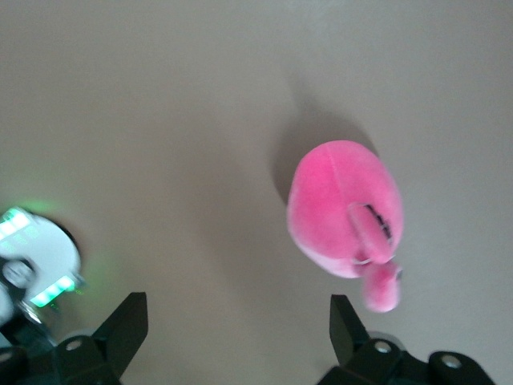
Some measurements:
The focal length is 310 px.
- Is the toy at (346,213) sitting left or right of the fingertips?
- My answer: right.
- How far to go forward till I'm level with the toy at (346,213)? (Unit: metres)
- 0.173 m more.
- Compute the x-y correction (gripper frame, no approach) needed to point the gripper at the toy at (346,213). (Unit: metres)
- Go 0.104 m to the right and 0.028 m up.
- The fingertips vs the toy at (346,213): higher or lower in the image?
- The fingertips are lower in the image.
